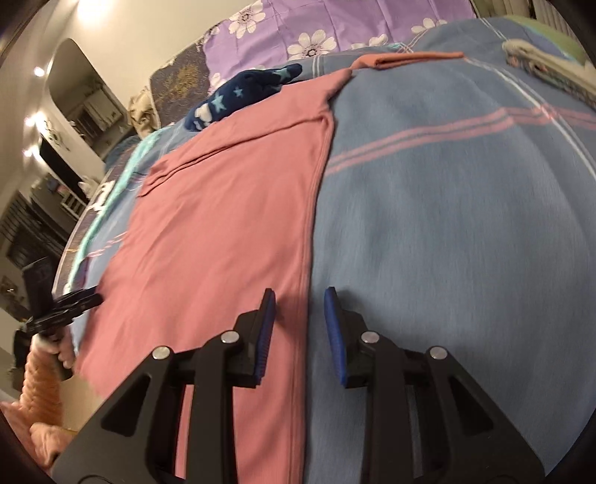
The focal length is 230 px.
### Is the spot at (170, 88) or the spot at (217, 149) the nearer one?
the spot at (217, 149)

### What is the distance between the spot at (119, 149) and the spot at (407, 63), measured point to point? (Unit: inches) No need to be exact.
about 62 inches

### Which has the larger depth value, the spot at (455, 231) or the spot at (119, 149)?
the spot at (119, 149)

### Would you say the spot at (407, 63) is behind the spot at (224, 64), depth-wise, from the camera's view? Return a boolean.
false

